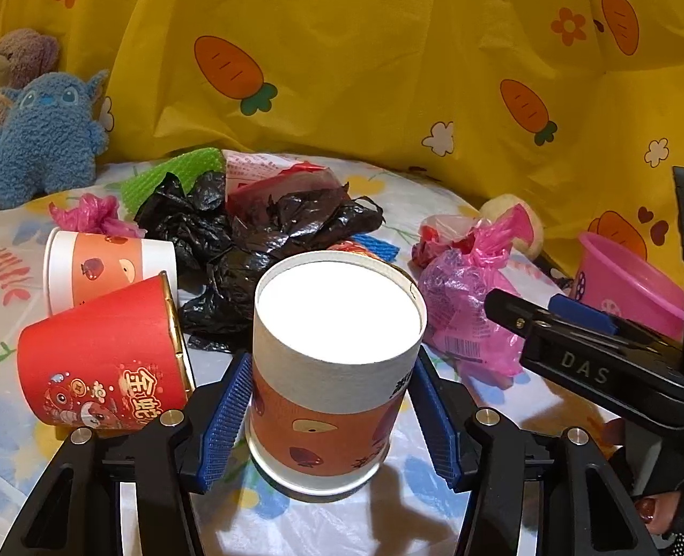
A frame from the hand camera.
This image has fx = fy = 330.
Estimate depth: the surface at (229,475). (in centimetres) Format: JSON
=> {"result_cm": 12.4}
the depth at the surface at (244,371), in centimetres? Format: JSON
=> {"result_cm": 10.5}
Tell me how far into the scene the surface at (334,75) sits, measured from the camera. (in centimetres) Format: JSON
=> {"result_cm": 41.4}
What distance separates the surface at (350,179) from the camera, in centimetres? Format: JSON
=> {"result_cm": 48.4}
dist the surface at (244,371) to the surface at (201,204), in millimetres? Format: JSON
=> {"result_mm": 162}
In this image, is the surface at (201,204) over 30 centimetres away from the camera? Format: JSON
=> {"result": false}
